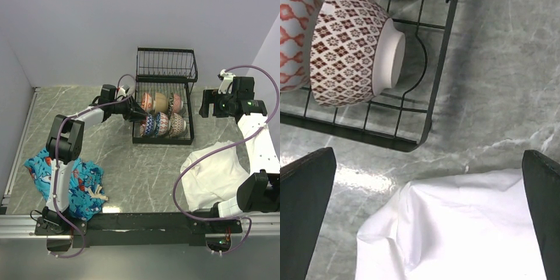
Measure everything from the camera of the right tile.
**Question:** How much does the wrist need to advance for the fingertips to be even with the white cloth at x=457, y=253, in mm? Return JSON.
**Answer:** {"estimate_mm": 38}

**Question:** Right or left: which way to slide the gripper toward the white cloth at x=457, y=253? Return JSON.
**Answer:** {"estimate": "right"}

